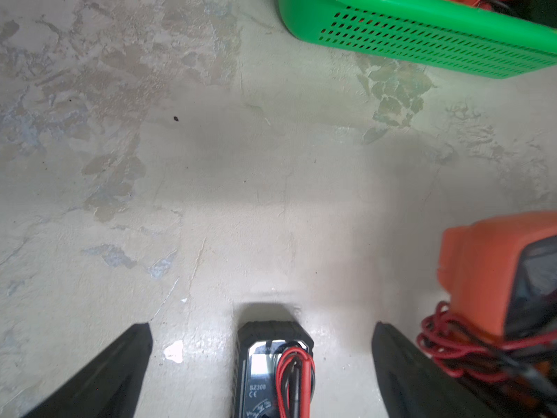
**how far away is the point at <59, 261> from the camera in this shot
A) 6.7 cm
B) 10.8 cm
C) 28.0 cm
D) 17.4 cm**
D

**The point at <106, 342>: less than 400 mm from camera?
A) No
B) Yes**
B

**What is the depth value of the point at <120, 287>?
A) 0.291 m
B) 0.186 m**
B

